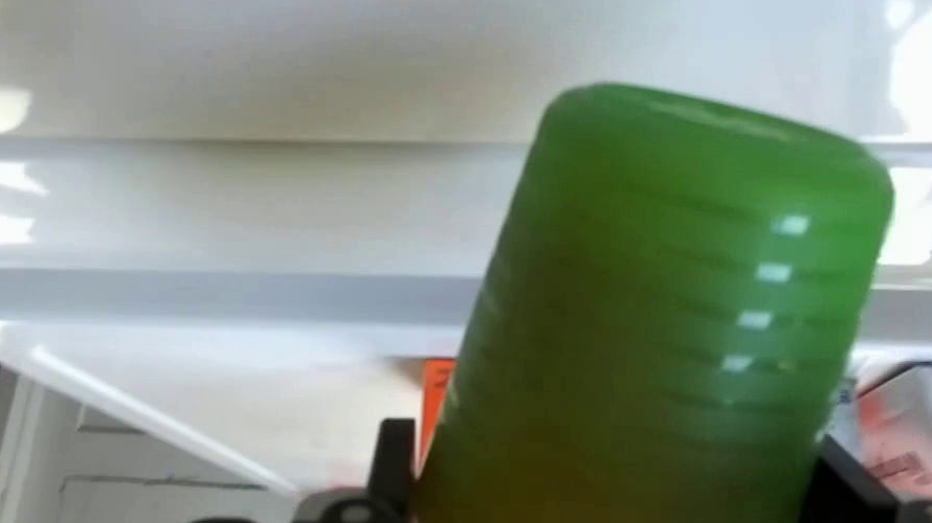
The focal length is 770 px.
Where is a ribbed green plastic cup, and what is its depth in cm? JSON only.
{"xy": [664, 326], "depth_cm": 12.3}
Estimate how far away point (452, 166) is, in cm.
23.1
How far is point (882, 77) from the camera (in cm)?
18.1
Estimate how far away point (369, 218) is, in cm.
26.5
